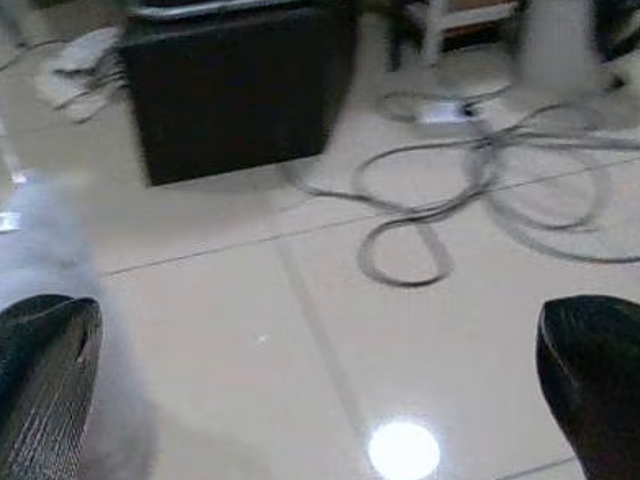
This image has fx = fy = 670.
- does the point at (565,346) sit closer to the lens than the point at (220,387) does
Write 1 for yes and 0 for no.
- 1
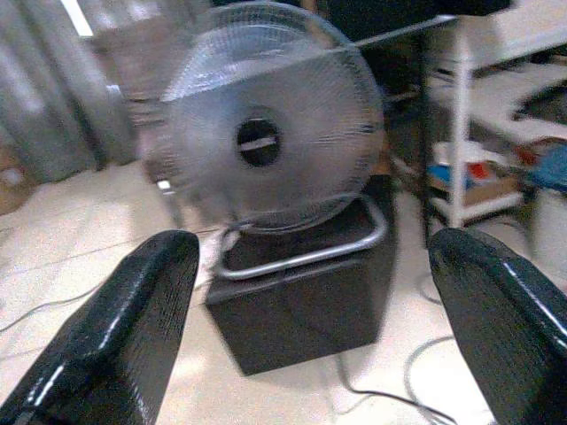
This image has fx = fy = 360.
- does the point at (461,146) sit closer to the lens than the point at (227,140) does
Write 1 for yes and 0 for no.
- 0
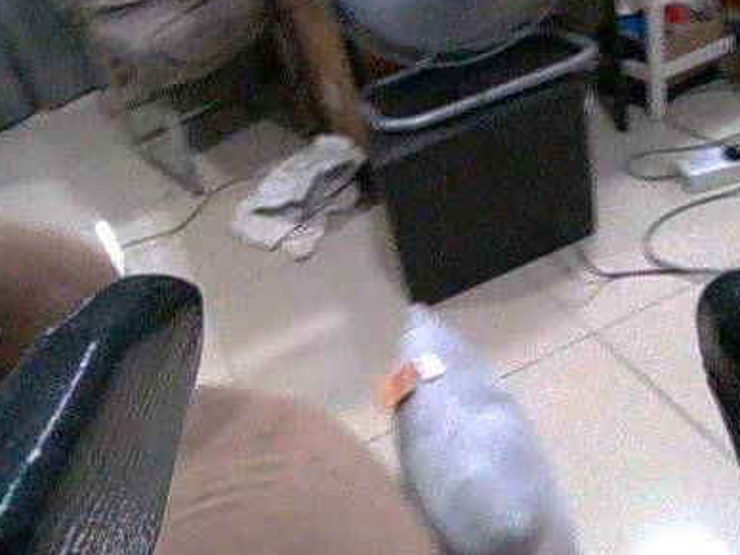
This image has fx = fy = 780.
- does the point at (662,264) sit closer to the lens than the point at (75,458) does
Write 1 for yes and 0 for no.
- 0
